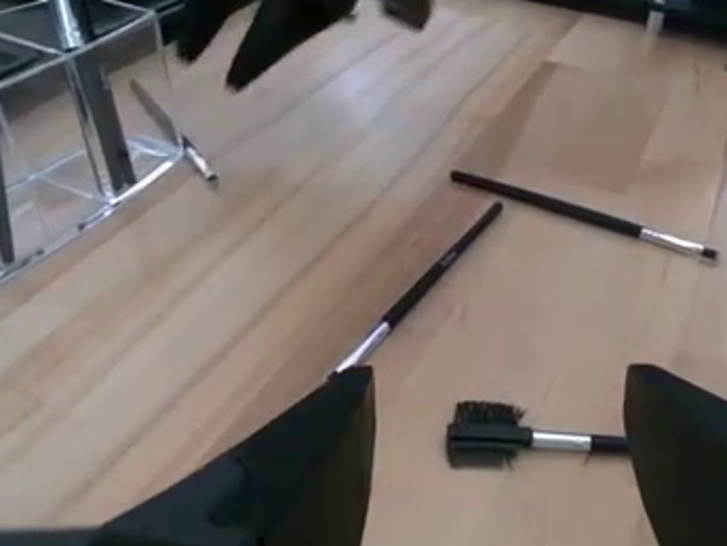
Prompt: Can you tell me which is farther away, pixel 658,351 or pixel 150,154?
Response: pixel 150,154

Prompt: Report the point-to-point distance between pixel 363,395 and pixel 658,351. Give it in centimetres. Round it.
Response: 21

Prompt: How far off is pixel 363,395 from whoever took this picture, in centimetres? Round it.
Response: 10

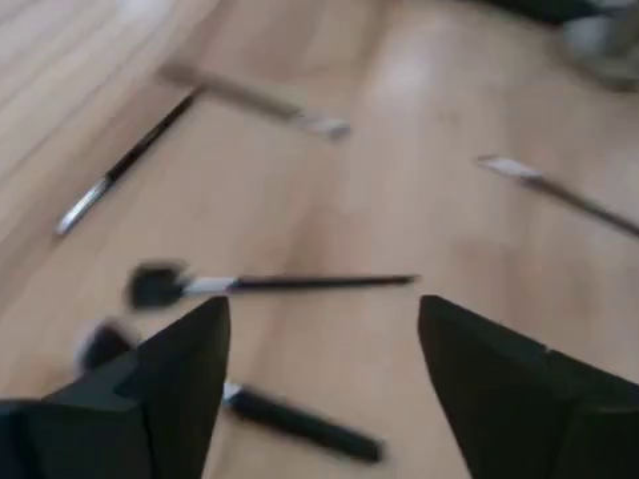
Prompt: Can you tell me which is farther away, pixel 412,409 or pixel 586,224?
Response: pixel 586,224

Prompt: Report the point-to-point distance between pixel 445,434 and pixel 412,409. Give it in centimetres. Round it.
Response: 2

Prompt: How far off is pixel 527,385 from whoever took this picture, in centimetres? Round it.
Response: 7

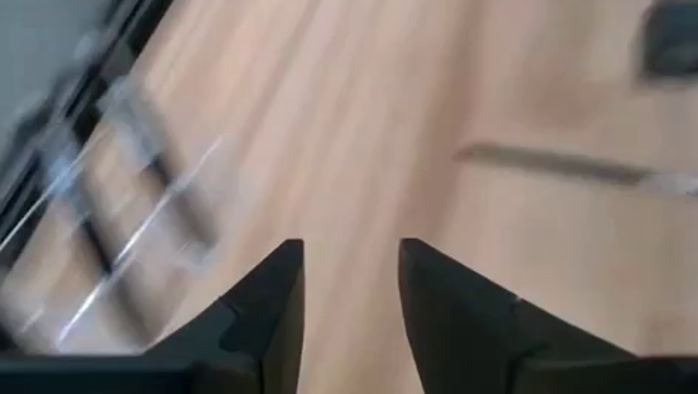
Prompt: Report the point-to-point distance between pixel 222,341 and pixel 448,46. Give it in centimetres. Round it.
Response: 33

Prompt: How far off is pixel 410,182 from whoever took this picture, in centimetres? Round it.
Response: 31

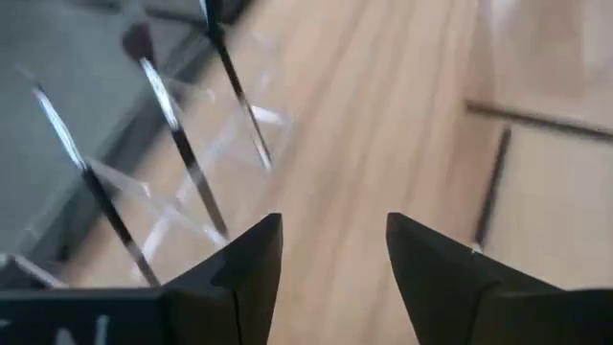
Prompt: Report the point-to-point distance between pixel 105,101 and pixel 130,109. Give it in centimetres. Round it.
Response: 4

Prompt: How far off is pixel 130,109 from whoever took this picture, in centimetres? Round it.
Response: 29

